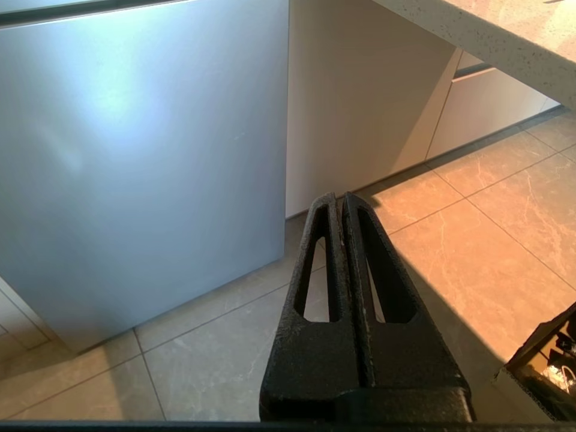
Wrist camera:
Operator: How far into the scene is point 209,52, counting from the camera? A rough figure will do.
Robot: 63 cm.
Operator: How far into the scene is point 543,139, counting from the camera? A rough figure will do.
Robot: 154 cm.
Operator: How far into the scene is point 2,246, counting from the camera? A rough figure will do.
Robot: 67 cm.
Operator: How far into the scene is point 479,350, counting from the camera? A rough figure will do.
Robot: 97 cm.
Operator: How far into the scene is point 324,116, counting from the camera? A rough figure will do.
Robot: 94 cm.
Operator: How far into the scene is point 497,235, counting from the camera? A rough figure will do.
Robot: 121 cm.
